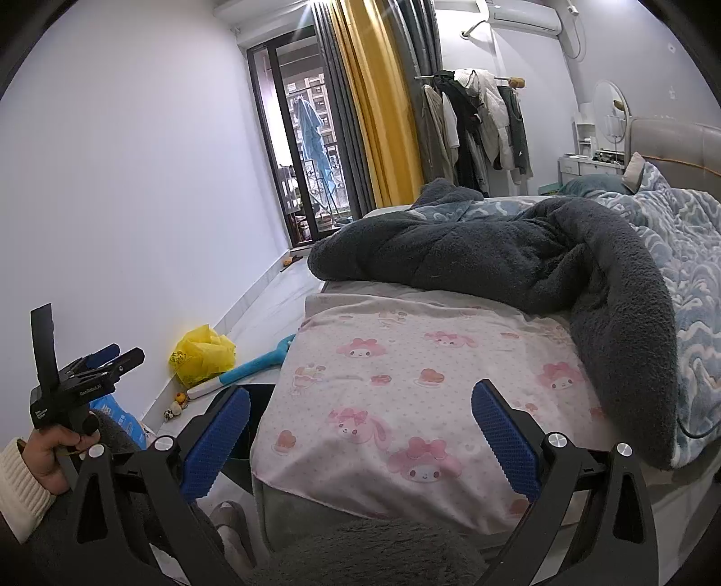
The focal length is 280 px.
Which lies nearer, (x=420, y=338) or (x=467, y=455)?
(x=467, y=455)

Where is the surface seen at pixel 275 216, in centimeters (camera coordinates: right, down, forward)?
(-77.2, -80.4, 236.0)

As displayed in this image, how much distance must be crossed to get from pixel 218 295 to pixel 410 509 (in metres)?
1.588

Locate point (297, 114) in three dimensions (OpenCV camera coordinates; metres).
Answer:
(-0.751, -2.261, 2.677)

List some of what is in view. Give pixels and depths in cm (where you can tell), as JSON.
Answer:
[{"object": "blue packet", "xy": [120, 416]}, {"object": "yellow bag", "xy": [202, 353], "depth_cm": 107.3}]

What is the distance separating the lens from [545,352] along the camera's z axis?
314 millimetres

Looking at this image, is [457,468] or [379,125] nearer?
[457,468]

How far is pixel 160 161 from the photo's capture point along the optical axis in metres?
1.014

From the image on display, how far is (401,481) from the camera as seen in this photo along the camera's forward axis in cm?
22.5

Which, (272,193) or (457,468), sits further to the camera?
(272,193)

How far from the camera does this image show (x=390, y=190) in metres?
2.039

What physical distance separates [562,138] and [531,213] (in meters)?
2.241

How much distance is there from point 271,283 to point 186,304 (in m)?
0.923

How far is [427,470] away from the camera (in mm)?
226

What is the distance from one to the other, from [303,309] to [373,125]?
1466 millimetres

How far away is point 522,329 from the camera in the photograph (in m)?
0.373

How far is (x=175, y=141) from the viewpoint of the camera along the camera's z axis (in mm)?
1101

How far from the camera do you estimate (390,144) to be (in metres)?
1.877
